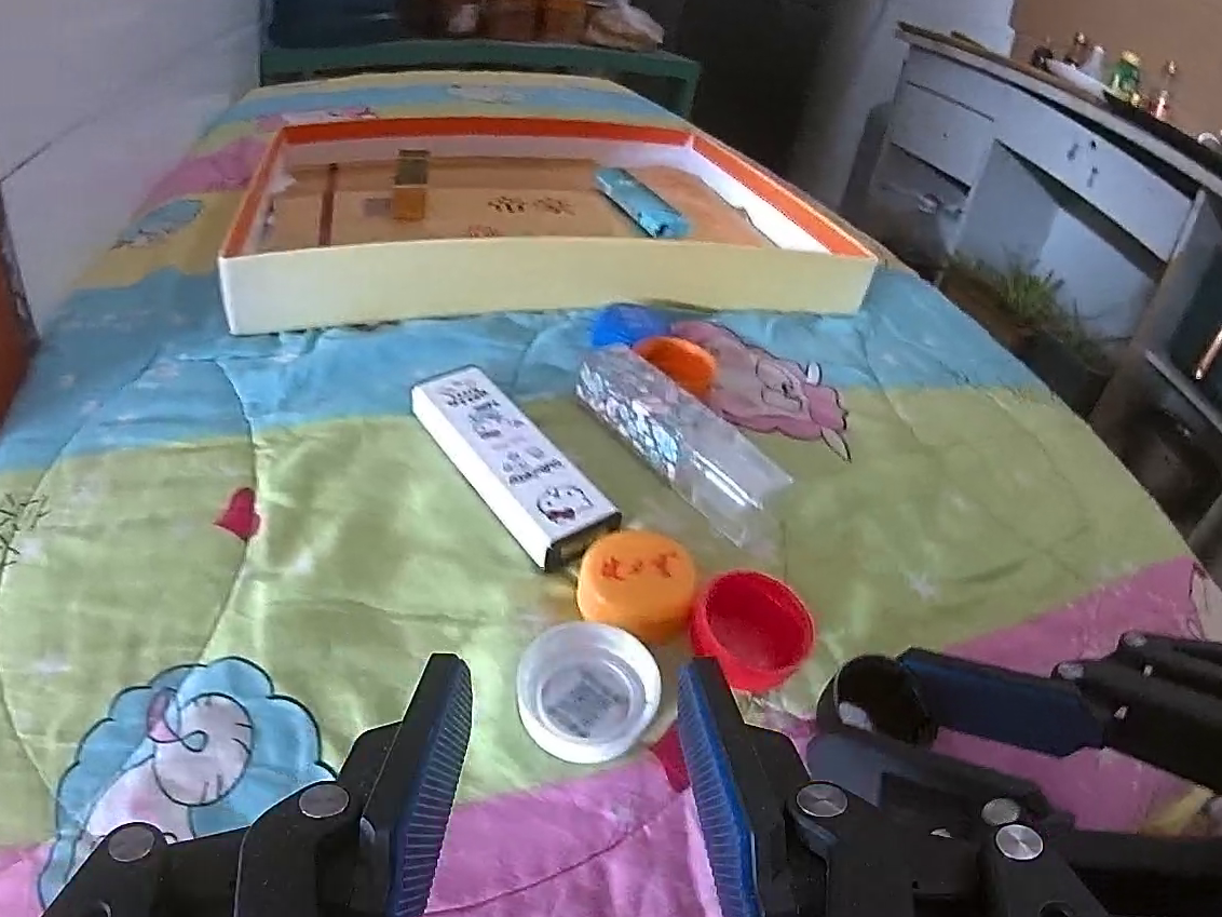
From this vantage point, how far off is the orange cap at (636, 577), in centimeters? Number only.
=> 16.1
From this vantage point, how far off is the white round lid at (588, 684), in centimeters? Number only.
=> 15.1
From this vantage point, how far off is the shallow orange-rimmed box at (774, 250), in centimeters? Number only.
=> 27.7
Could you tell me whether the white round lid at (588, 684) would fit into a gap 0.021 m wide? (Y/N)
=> N
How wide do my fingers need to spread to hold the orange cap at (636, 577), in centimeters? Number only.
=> 2.9
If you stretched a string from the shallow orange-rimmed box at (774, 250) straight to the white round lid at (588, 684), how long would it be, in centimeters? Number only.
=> 21.9
